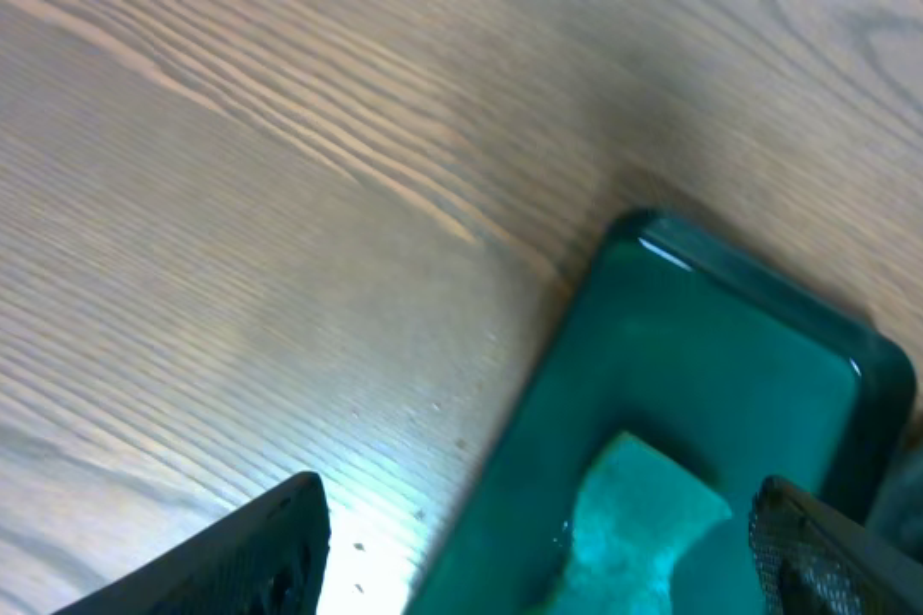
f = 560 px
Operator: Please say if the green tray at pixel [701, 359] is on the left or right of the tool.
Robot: Right, as far as I can tell.
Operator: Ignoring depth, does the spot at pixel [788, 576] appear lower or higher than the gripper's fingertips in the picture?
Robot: The spot at pixel [788, 576] is lower in the picture.
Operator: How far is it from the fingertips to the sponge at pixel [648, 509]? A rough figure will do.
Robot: About 20 cm straight-line.
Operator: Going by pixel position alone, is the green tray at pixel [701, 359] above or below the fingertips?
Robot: In the image, the green tray at pixel [701, 359] is above the fingertips.
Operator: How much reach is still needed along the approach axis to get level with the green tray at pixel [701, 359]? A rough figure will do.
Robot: Roughly 20 cm ahead of the tips.
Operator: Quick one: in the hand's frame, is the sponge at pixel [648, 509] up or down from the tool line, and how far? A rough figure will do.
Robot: The TCP, moving up or down in the end effector's frame to center on the sponge at pixel [648, 509], needs to go 14 cm down.
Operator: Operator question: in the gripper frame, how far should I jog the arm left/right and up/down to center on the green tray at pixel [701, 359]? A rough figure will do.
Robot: It's 9 cm to the right and 9 cm down in the gripper's frame.
